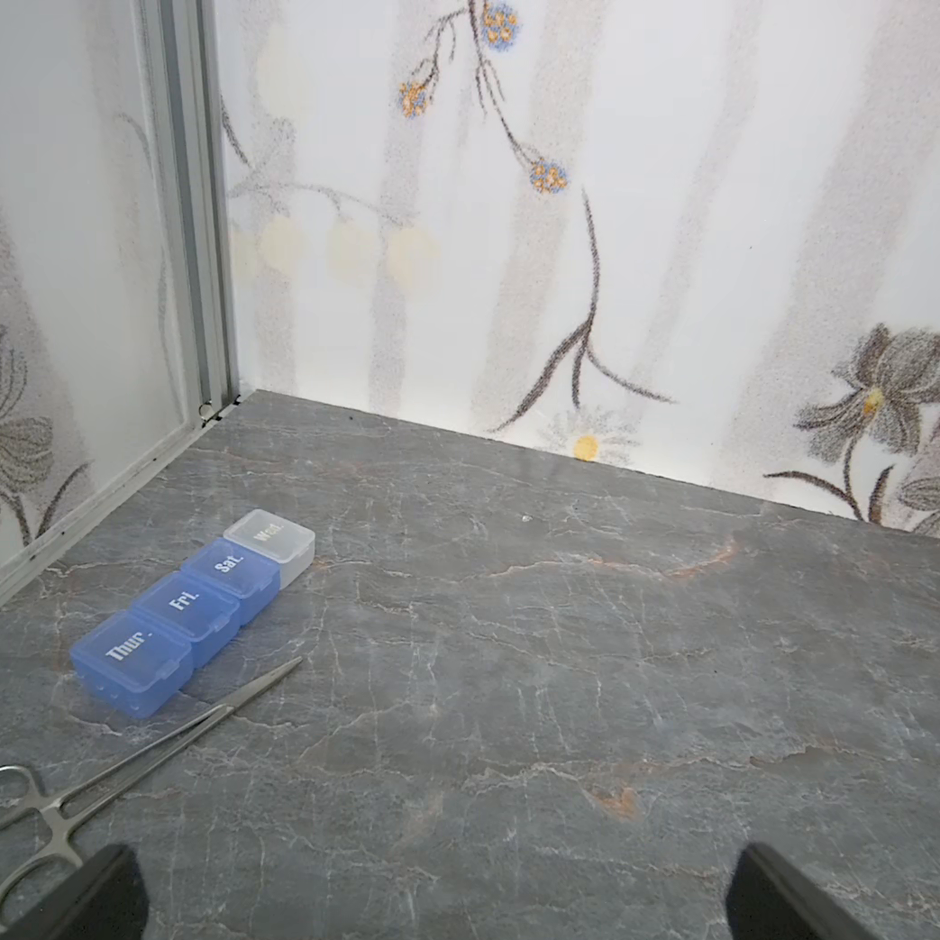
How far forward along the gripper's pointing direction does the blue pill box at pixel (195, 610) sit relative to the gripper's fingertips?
~15.3 centimeters.
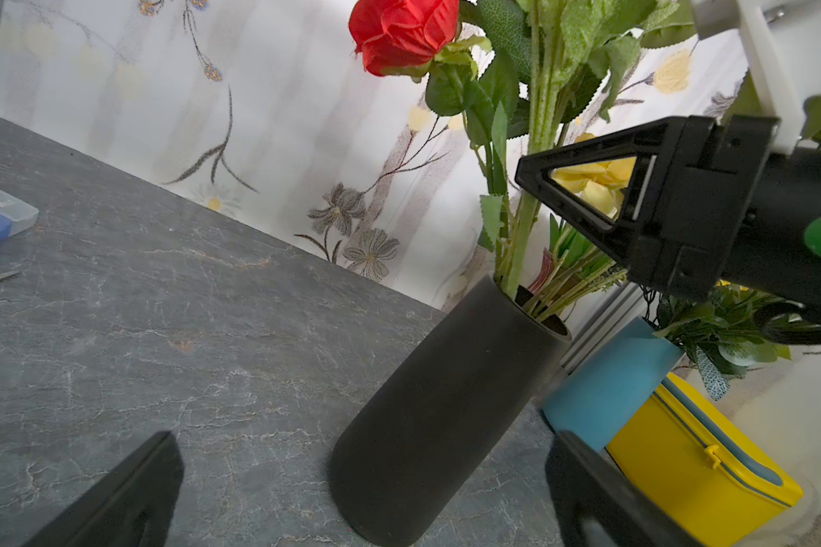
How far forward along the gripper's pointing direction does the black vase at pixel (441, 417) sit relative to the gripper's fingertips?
~11.5 centimeters.
